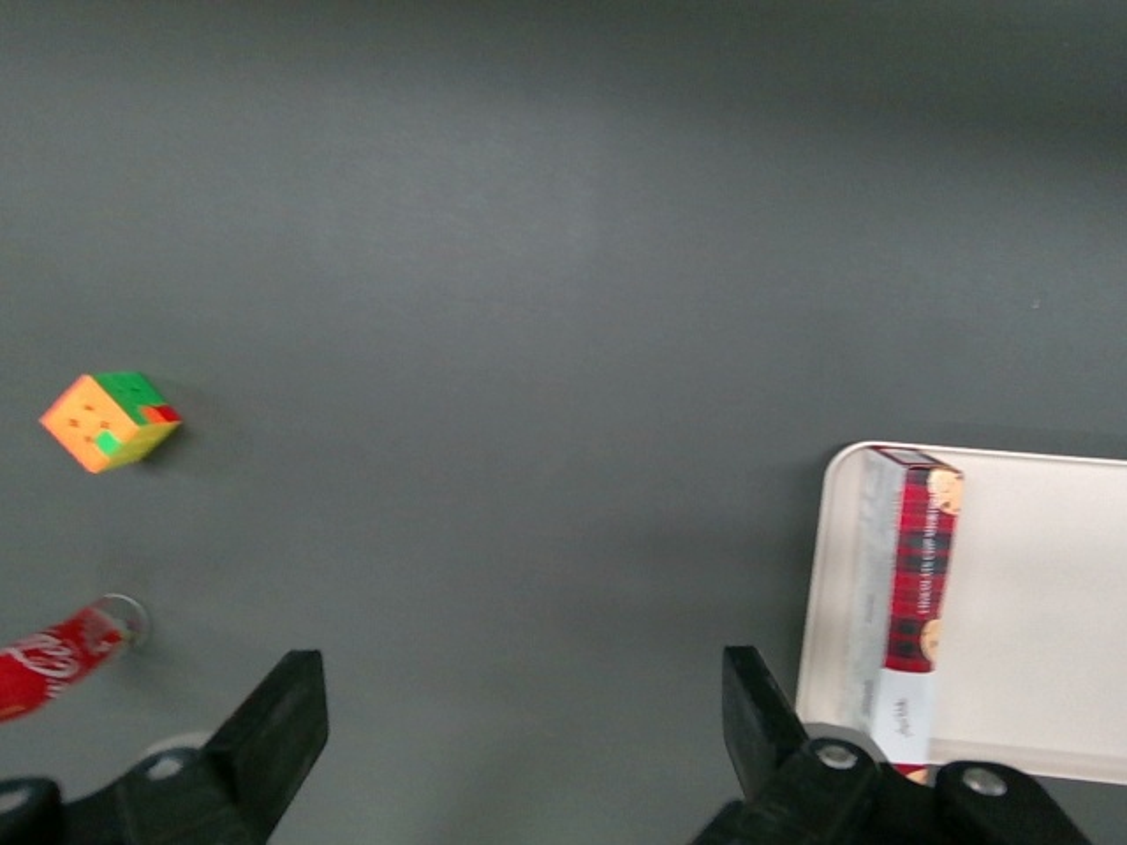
Judging from the image, how far is the red bottle at column 64, row 653 from the red cookie box at column 918, row 597?
1: 0.172 metres
2: 0.642 metres
3: 1.239 metres
4: 0.333 metres
2

Need depth of the red bottle from the camera.
1: 1.032 metres
2: 0.532 metres
2

Grasp planning: width of the multicoloured cube?
1: 0.048 metres
2: 0.028 metres
3: 0.134 metres
4: 0.080 metres
4

